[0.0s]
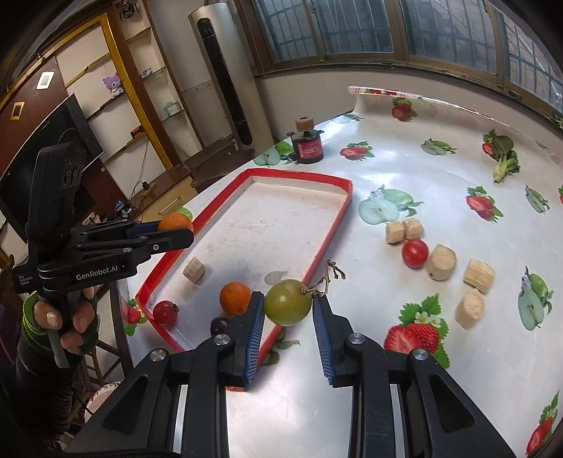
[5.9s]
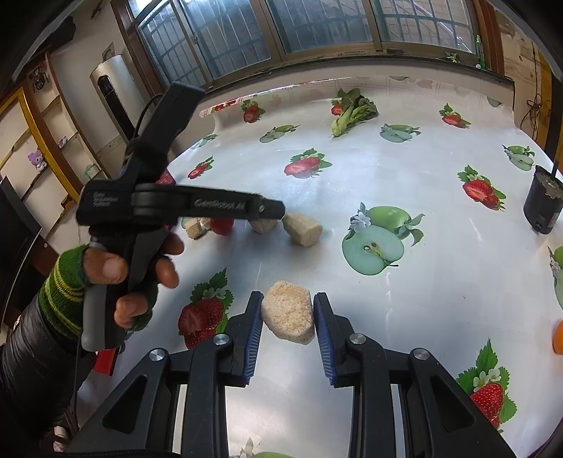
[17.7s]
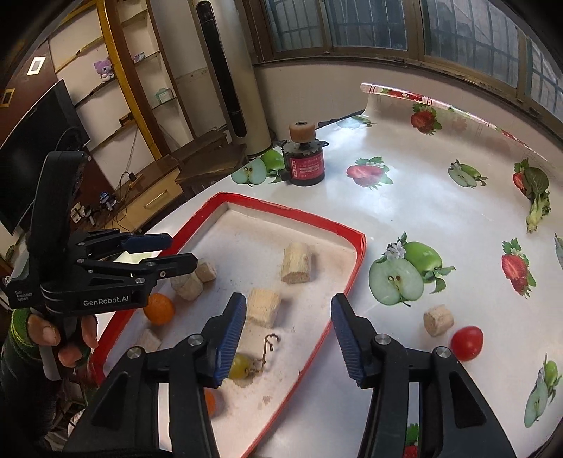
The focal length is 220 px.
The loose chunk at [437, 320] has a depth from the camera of 140 mm.
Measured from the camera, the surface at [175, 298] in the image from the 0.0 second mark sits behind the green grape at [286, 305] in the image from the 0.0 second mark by 151 mm.
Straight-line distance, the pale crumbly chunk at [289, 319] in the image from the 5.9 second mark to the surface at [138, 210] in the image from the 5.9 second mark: 103 mm.
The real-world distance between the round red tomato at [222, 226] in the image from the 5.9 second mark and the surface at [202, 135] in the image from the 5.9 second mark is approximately 1841 mm.
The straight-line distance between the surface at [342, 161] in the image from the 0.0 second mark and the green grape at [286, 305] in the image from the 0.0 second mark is 352 mm.
